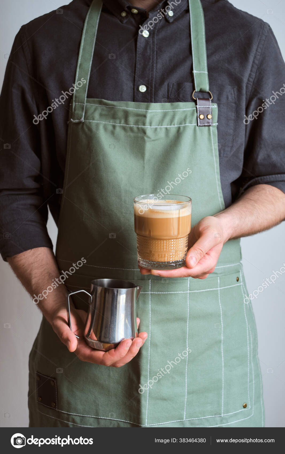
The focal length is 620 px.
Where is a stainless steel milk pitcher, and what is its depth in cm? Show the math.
Location: (110, 313)
Endpoints: (98, 348), (120, 280)
Span in the image = sqrt((120 - 98)^2 + (348 - 280)^2) = 71 px
Physical span: about 10.1 cm
Distance from the camera = focal length * physical span / span in the image = 620 * 10.1 / 71 = 88.2 cm
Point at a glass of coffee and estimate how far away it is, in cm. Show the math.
Location: (162, 230)
Endpoints: (161, 269), (164, 195)
Span in the image = sqrt((164 - 161)^2 + (269 - 195)^2) = 74 px
Physical span: about 10.4 cm
Distance from the camera = focal length * physical span / span in the image = 620 * 10.4 / 74 = 87.1 cm
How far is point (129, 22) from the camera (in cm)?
101.3
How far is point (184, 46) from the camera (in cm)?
99.4
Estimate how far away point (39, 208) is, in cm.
106.0
